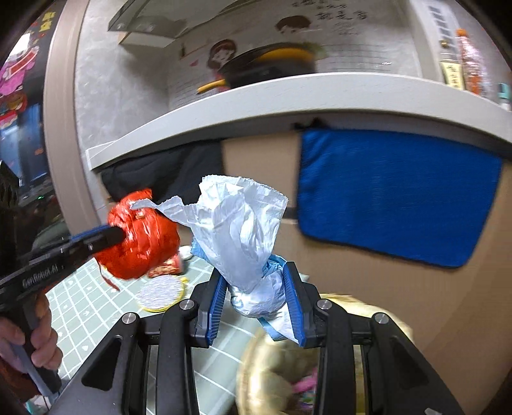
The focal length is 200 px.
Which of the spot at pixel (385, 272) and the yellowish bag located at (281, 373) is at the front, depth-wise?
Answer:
yellowish bag located at (281, 373)
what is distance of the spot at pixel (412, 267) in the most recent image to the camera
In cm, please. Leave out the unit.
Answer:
26.5
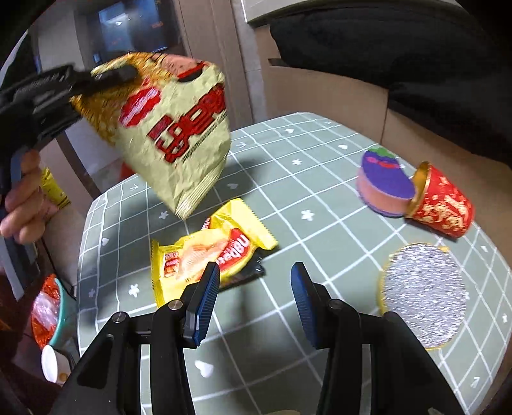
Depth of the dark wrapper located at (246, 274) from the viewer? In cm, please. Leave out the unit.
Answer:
16.1
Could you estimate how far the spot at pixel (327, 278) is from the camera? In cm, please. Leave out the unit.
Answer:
15.7
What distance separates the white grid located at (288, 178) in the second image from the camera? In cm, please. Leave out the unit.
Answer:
25.1
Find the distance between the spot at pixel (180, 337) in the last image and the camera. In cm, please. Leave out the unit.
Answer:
6.3
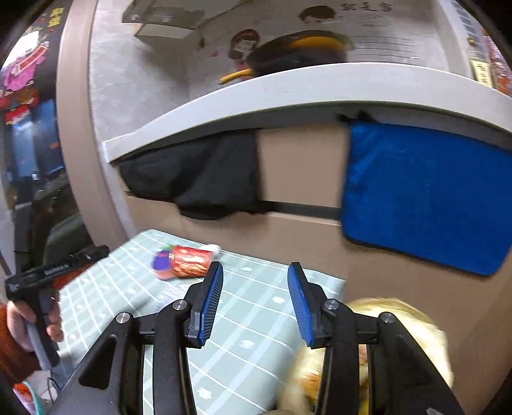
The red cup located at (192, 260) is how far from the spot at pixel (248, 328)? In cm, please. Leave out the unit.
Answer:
17.9
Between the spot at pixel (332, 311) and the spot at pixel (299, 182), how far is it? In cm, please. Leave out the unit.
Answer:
26.0
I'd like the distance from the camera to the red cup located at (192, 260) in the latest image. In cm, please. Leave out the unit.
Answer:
37.8
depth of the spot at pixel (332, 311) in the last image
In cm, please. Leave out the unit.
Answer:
7.1
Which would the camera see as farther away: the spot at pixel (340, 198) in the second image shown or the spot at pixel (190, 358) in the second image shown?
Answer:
spot at pixel (340, 198) in the second image shown
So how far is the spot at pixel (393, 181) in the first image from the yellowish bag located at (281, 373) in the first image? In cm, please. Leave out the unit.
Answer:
29.9
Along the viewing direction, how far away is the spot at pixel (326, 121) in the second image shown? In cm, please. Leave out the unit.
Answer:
37.5
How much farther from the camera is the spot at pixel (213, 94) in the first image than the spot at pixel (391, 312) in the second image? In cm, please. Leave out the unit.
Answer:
82.8
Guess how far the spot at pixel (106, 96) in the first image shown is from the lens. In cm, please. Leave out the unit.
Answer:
65.8
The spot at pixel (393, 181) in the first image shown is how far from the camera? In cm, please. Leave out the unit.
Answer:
23.2
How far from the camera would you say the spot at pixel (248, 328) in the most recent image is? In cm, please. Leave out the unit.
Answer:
27.0
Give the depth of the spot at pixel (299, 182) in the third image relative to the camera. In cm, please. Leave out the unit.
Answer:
31.0
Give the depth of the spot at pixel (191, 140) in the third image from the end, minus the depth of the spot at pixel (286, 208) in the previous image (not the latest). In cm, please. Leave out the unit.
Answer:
16.8
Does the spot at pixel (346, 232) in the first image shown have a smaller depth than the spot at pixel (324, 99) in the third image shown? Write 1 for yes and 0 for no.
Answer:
0
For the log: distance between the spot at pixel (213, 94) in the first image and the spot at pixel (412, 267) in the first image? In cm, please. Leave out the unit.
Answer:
110.3
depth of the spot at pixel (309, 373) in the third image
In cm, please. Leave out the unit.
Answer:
16.6
